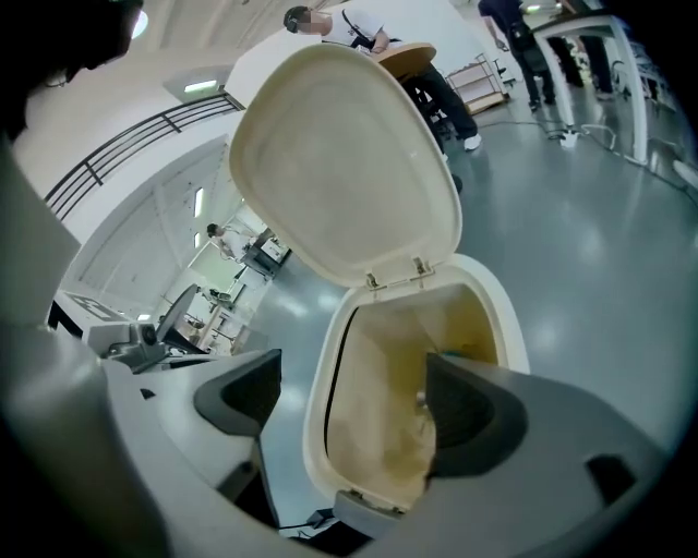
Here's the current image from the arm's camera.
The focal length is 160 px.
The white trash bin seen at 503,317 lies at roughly 10.1 centimetres from the camera.
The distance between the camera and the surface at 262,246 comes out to 246.1 centimetres.
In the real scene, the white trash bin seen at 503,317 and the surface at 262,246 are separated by 288.1 centimetres, point to point.
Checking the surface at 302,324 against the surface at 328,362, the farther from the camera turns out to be the surface at 302,324.
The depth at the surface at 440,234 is 15.0 centimetres.
